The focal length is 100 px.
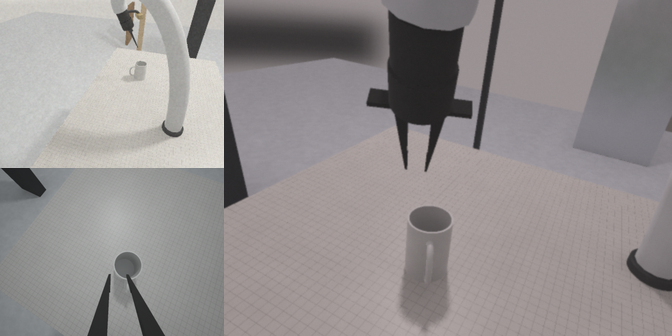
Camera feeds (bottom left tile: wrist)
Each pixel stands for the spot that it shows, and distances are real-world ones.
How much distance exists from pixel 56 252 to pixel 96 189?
315 mm

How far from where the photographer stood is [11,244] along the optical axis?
4.328 feet

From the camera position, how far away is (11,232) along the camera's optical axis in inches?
53.66

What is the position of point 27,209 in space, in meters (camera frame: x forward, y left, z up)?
(1.444, 1.212, 0.606)

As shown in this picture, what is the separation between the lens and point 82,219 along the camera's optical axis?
16.28 inches

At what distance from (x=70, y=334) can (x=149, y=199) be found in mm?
564

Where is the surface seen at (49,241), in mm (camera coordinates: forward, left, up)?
(394, 242, 41)

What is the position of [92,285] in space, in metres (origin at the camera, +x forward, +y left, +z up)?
(0.349, 0.067, -0.112)

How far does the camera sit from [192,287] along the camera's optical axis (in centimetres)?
33.9

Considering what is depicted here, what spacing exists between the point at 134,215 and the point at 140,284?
0.266 m

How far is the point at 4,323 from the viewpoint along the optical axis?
109.3 cm

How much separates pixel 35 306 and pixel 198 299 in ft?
1.732

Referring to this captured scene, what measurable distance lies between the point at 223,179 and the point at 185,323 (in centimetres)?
218.9

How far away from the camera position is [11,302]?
1142 millimetres

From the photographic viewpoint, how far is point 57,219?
16.38 inches

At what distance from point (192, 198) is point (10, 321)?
1842mm

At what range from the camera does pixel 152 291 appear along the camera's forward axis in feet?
1.113

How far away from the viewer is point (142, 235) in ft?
1.274
